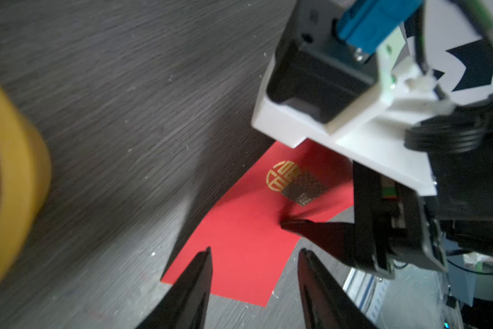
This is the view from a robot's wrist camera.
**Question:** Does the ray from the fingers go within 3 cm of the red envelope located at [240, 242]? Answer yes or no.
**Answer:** No.

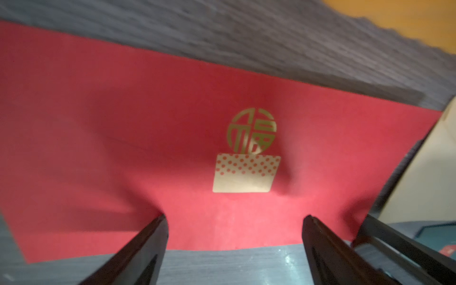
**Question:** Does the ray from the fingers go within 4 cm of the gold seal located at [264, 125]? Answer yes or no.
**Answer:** No.

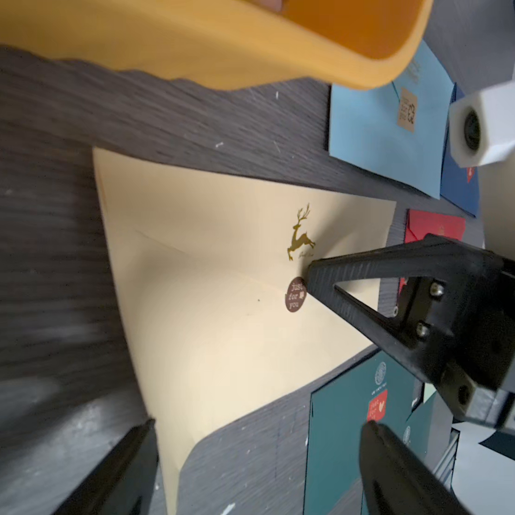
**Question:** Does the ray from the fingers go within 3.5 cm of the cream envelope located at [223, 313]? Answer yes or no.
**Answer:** Yes.

